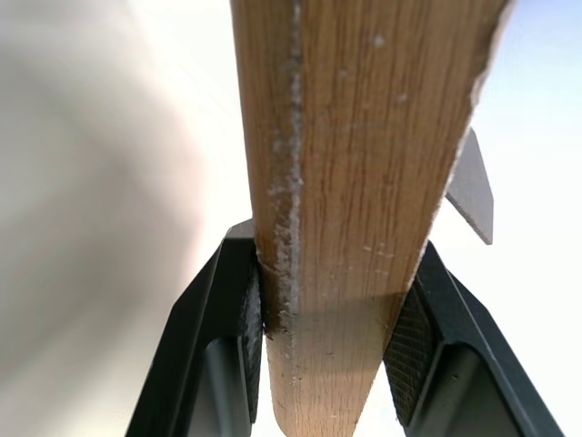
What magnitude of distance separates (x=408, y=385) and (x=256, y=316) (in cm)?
3.2

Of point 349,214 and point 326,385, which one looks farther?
point 326,385

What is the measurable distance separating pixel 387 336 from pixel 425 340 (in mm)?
13

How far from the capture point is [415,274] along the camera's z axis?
0.204 ft

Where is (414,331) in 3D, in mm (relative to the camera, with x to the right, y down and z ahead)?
(23, 20, 63)

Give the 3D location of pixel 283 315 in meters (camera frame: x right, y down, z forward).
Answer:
(-0.001, 0.019, 0.071)

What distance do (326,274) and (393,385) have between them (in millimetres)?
37

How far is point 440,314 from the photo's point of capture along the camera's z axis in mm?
59

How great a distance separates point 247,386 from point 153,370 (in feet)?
0.057

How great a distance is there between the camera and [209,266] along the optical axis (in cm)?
7.1

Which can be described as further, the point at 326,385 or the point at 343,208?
the point at 326,385

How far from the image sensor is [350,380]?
0.283 ft

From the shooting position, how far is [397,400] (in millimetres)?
76

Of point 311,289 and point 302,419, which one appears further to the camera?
point 302,419

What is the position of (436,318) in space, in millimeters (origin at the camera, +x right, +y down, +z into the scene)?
(24, 16, 58)

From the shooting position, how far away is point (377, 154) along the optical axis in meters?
0.052

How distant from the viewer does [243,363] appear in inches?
2.39

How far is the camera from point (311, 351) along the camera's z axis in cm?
7.6

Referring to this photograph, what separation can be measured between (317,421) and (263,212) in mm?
76

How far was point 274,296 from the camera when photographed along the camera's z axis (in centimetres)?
6.8
